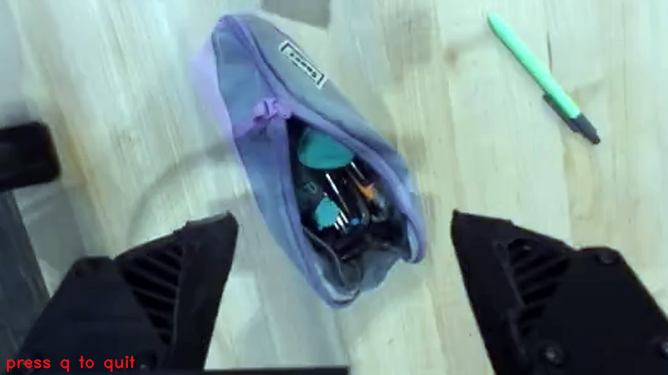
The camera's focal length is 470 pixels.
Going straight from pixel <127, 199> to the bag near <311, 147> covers 16.0 cm.
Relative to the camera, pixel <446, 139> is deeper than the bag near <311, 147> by 5.6 cm.
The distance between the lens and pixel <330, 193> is 36.1 cm.
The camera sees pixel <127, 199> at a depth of 38.2 cm.
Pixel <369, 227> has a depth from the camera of 37.2 cm.
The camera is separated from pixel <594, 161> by 41.4 cm.
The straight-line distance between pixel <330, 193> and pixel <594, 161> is 24.1 cm.
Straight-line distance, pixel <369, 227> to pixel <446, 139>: 10.2 cm.
